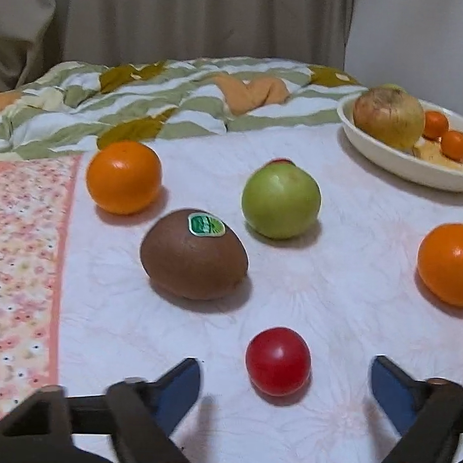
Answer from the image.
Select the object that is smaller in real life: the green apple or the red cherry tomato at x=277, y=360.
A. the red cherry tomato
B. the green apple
A
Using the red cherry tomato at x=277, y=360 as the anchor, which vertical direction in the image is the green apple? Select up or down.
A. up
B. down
A
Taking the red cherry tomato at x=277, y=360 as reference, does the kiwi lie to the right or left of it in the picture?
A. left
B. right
A
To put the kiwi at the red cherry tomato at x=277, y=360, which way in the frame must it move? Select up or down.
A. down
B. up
A
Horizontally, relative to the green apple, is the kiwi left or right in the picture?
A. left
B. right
A
